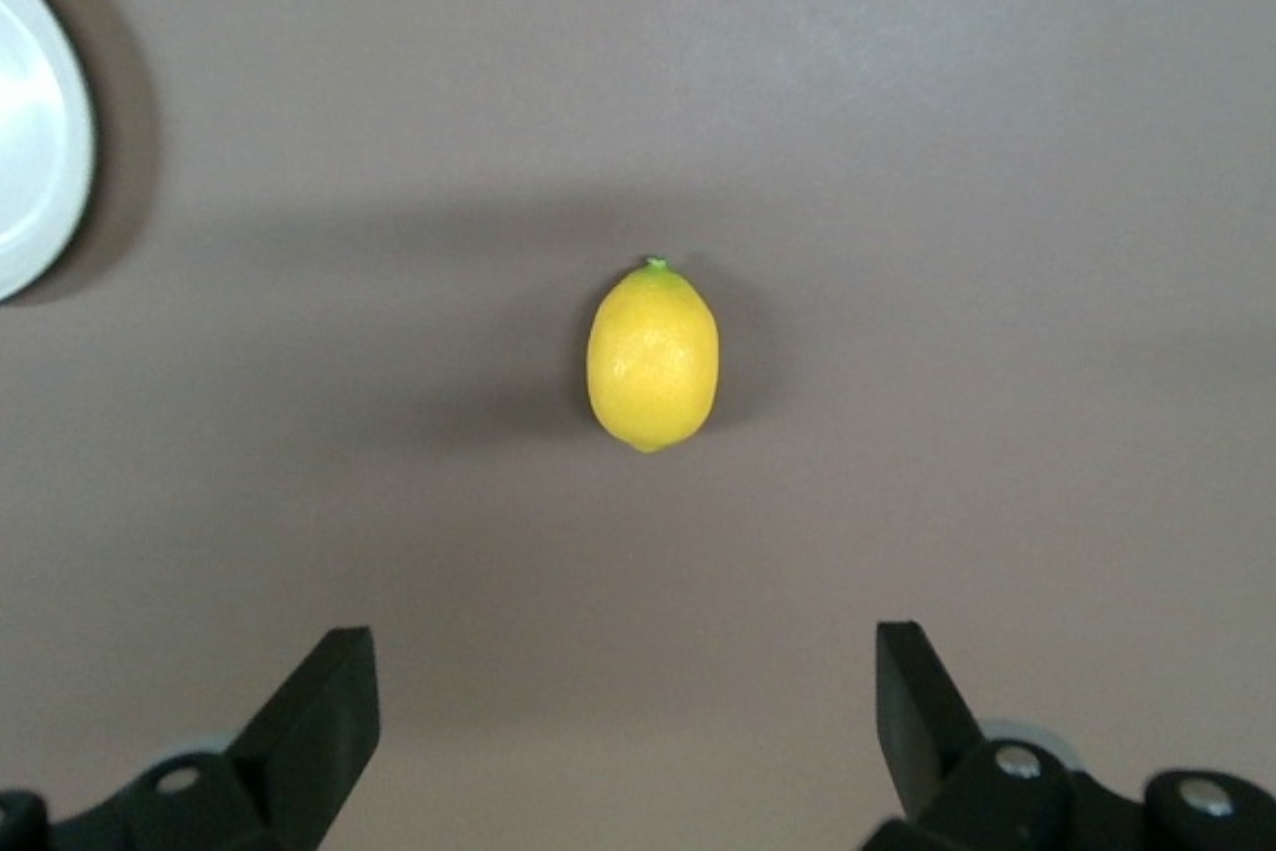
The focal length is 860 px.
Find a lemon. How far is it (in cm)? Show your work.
Location: (653, 360)
Opposite edges: (652, 259), (652, 453)
Span in pixels = 453 - 259 = 194 px
Real span ≈ 9.1 cm
Depth = focal length * real span / span in pixels = 860 * 9.1 / 194 = 40.3 cm
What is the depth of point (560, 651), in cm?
48.8
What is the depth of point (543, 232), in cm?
43.0
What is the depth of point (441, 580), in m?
0.479
